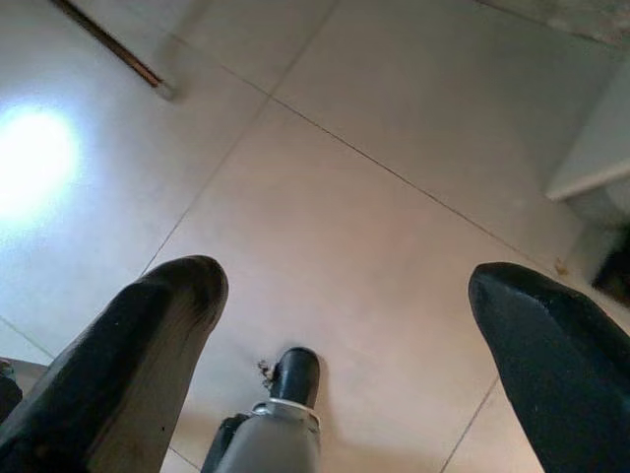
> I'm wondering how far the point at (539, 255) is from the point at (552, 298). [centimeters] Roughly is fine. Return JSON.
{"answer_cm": 67}
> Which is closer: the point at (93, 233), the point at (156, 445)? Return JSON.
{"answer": "point at (156, 445)"}
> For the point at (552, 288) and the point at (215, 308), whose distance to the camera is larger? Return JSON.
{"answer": "point at (215, 308)"}
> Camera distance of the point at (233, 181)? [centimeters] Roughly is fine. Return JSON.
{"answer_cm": 70}
